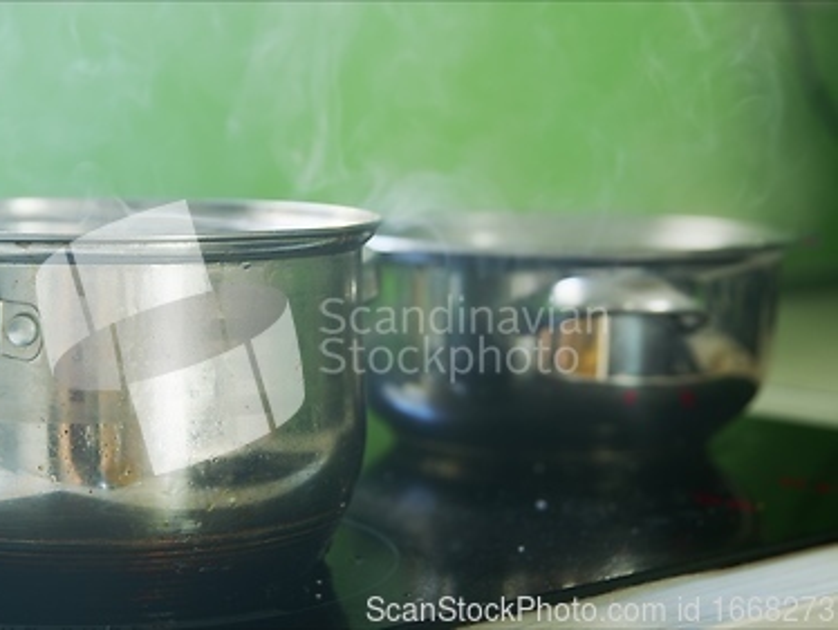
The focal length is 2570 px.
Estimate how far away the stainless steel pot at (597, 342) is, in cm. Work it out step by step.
Endpoints: (356, 324), (772, 329)
Actual size: about 18.3 cm
Apparent size = sqrt((772 - 356)^2 + (329 - 324)^2) = 416 px
Distance from the camera = focal length * actual size / apparent size = 2570 * 18.3 / 416 = 113.1 cm
